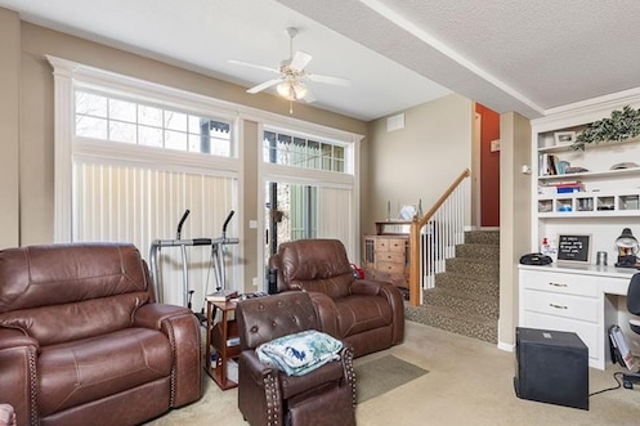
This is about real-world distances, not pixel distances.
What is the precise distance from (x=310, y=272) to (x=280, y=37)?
7.84 ft

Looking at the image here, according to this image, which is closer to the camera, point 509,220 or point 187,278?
point 509,220

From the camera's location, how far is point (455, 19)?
1957mm

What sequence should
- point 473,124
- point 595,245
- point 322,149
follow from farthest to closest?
point 322,149, point 473,124, point 595,245

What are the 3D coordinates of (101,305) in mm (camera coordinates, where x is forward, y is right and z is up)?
(2683, -1585, -678)

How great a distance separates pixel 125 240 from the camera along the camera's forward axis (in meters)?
3.93

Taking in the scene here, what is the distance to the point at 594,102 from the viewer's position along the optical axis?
301cm

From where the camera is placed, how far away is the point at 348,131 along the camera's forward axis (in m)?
5.92

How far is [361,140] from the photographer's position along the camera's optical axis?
6.12 metres

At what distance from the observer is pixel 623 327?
3.01 meters

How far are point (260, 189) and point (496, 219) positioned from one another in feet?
12.2

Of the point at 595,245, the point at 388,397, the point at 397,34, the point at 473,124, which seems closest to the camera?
the point at 397,34

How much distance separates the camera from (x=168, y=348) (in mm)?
2328

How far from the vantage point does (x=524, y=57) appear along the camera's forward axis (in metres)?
2.34

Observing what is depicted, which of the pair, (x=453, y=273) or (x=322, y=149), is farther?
(x=322, y=149)

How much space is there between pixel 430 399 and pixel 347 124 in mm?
4604

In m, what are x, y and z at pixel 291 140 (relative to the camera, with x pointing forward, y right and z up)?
(5.40, -0.41, 1.14)

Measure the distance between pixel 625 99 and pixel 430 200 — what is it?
2.82 meters

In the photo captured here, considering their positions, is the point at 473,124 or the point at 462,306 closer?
the point at 462,306

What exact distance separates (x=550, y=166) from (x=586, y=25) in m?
1.82

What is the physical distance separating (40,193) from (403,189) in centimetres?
465

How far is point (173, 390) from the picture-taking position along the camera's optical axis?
92.3 inches

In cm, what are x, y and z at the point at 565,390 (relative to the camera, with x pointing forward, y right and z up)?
(220, 171, -123)
